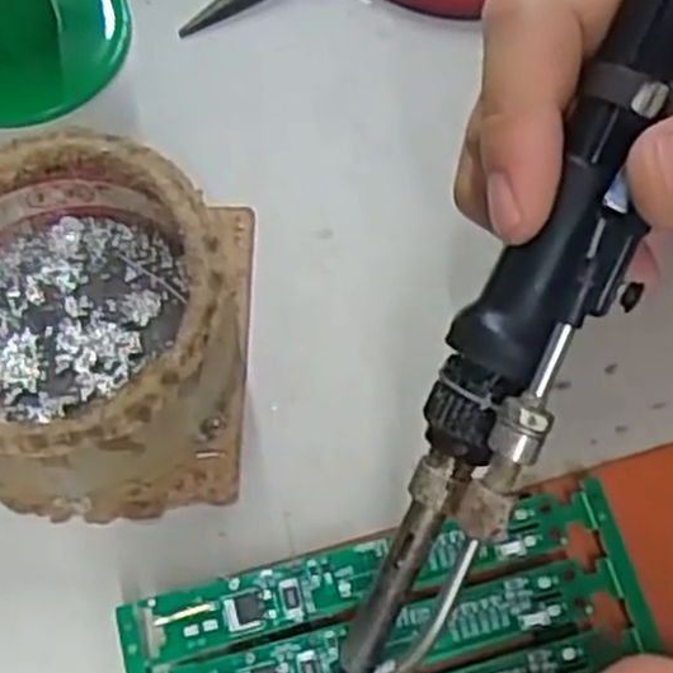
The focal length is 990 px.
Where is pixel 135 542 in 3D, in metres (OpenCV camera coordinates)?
(-0.051, 0.052, 0.254)

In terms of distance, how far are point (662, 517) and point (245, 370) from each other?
11.6 centimetres

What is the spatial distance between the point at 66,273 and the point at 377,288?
0.088m

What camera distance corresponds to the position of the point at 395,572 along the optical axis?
0.217 meters

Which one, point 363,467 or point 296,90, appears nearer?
point 363,467

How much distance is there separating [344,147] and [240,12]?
6.1cm

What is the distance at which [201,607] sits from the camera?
23.5 cm

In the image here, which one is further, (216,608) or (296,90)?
(296,90)

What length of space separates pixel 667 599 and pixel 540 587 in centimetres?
3.5

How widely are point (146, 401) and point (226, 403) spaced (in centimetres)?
4.3

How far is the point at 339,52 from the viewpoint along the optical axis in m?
0.309

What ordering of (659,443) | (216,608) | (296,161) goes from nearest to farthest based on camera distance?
(216,608), (659,443), (296,161)

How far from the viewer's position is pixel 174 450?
25.9cm

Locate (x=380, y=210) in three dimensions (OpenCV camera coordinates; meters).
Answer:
(0.013, -0.037, 0.289)

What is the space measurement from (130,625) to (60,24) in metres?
0.188

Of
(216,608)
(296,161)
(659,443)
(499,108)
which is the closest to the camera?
(499,108)

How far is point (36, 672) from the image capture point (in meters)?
0.243

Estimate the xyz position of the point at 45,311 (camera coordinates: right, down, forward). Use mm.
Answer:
(-80, -7, 273)

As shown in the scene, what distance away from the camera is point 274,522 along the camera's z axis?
257 millimetres

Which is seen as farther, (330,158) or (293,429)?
(330,158)

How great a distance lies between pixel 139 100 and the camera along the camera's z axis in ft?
0.989

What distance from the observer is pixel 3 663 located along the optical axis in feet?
0.798

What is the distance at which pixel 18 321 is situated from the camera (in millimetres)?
272
